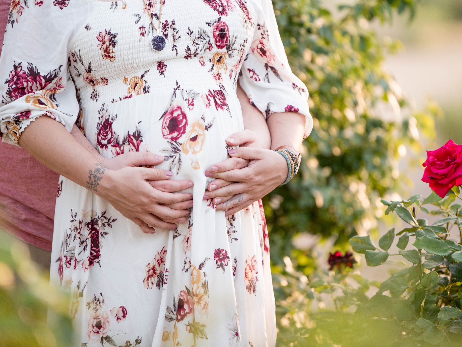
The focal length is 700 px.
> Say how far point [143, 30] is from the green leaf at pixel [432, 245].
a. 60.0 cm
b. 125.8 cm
a
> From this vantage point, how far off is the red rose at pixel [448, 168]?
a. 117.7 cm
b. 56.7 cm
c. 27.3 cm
a
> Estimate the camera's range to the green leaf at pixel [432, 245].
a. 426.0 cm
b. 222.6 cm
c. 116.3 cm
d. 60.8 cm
c
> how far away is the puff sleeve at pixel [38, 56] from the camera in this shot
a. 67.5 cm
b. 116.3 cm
b
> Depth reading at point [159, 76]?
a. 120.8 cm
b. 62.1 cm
a
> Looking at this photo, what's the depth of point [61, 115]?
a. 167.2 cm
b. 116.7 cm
b
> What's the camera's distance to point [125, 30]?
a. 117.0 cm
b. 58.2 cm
a
